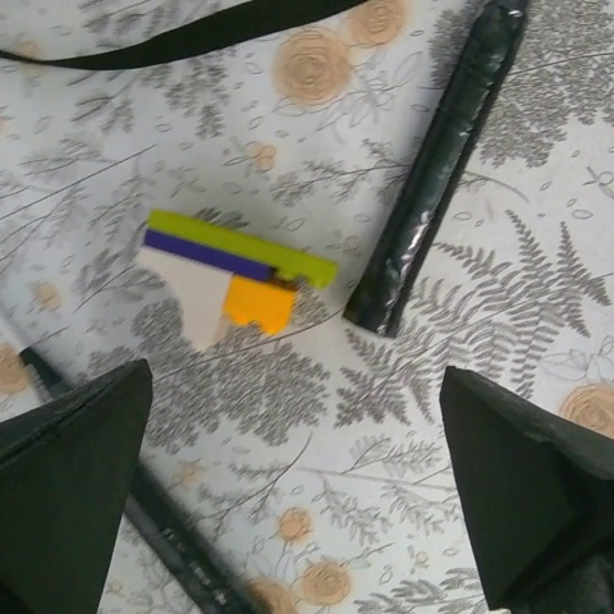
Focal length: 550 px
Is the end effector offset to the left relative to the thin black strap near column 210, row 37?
No

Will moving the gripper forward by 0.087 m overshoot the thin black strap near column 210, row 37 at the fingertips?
No

